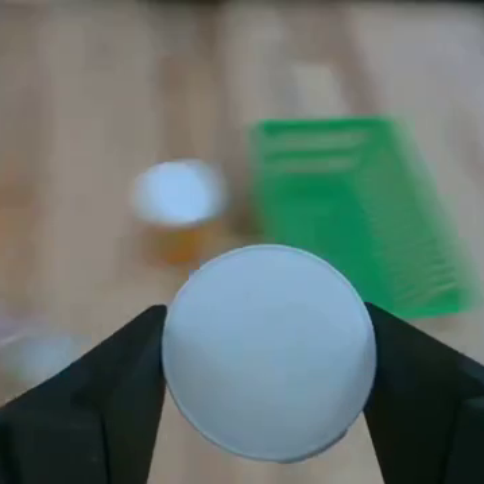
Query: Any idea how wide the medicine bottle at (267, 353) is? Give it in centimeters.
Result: ~4.2 centimeters.
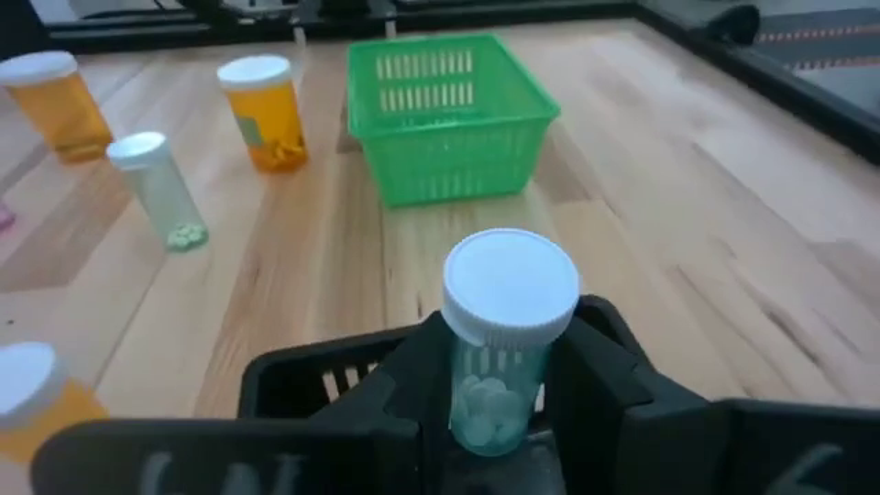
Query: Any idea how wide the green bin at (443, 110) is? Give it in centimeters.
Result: ~11.4 centimeters.
